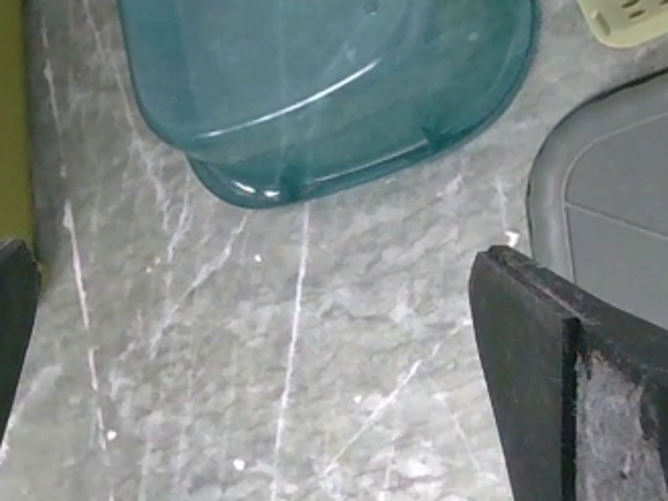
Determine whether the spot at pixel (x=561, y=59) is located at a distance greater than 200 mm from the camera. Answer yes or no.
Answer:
Yes
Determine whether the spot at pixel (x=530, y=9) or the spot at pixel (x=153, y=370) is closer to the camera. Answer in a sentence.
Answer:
It's the spot at pixel (x=530, y=9).
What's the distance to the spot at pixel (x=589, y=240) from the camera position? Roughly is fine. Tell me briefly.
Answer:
Looks like 355 mm.
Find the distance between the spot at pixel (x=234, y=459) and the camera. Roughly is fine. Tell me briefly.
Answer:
523 mm from the camera.
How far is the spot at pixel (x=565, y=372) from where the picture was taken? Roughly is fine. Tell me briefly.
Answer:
109 mm from the camera.
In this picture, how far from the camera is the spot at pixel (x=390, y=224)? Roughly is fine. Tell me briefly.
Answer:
469 mm.
